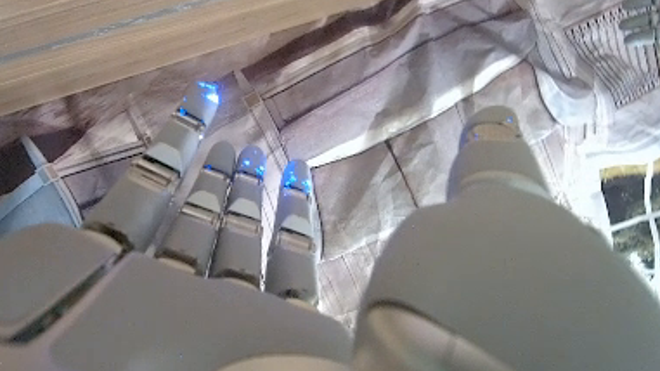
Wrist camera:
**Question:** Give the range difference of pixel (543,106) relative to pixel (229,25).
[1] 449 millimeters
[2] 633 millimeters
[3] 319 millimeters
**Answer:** [3] 319 millimeters

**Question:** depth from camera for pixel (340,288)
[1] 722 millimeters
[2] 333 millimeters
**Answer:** [1] 722 millimeters

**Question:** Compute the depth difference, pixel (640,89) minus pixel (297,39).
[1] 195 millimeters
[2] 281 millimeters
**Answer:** [1] 195 millimeters

